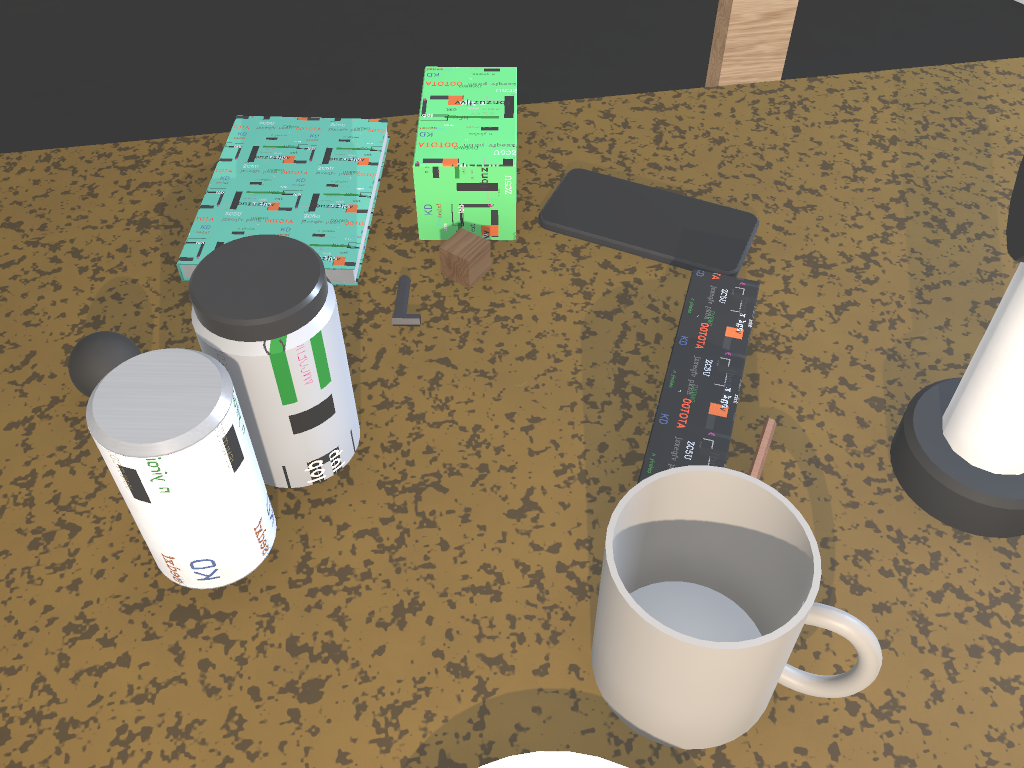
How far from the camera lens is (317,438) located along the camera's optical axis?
0.539 m

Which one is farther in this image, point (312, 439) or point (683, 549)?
point (312, 439)

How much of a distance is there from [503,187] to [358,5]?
235.7 cm

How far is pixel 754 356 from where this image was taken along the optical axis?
638mm

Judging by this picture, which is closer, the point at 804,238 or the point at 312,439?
the point at 312,439

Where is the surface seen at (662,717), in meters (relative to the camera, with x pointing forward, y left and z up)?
(0.450, -0.068, -0.151)

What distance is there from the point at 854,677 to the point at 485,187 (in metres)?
0.395

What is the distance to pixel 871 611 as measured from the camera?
1.695ft

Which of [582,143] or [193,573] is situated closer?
[193,573]

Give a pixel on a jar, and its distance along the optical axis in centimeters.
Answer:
(279, 354), 48.3 centimeters

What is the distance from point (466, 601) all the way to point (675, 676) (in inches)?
5.46

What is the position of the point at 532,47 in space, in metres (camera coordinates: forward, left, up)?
(2.648, -0.055, 0.898)

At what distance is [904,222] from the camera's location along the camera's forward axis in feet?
2.387

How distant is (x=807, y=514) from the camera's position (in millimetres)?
557

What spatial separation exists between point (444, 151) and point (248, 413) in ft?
0.831

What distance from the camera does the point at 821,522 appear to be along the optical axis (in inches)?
21.78

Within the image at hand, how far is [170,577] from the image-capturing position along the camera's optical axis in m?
0.521

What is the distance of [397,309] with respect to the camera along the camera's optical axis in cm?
65.7
